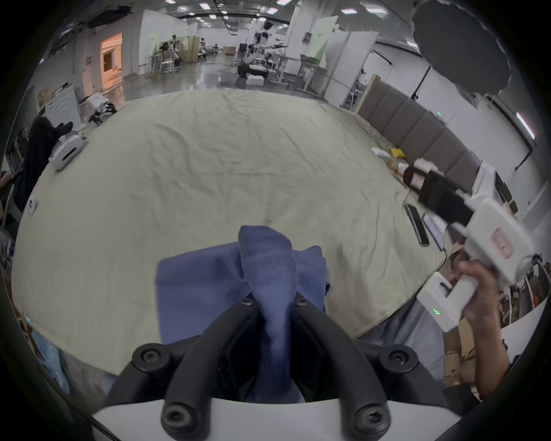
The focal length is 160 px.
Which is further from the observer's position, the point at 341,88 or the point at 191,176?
the point at 341,88

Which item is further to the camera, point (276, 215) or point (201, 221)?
point (276, 215)

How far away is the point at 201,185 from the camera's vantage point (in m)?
0.300

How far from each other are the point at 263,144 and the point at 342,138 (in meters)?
0.379

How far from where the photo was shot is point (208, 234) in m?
0.253

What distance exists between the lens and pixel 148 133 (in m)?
0.360

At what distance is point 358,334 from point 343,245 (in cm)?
17.4

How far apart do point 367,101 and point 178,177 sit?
129.8 centimetres

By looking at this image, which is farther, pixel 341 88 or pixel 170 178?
pixel 341 88

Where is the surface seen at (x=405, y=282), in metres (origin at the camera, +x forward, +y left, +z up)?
(0.296, -0.316, -0.149)

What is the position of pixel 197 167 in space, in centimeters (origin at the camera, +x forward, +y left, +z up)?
(32.4, 17.5, 12.0)

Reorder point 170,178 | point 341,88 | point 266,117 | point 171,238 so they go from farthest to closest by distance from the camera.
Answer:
point 341,88 → point 266,117 → point 170,178 → point 171,238

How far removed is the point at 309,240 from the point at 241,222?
12.7cm

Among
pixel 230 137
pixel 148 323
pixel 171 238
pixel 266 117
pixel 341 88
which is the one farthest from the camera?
pixel 341 88

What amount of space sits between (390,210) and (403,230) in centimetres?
7.2

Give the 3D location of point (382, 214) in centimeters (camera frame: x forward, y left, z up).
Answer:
(39.5, -30.1, 1.8)

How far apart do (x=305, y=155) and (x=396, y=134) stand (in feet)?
2.580

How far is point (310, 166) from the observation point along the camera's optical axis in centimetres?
41.9

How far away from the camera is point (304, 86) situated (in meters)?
2.820

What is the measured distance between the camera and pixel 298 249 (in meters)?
0.278

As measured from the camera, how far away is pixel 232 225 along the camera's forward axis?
27.2cm

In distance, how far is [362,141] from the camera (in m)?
0.652

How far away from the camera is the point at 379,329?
8.88 inches
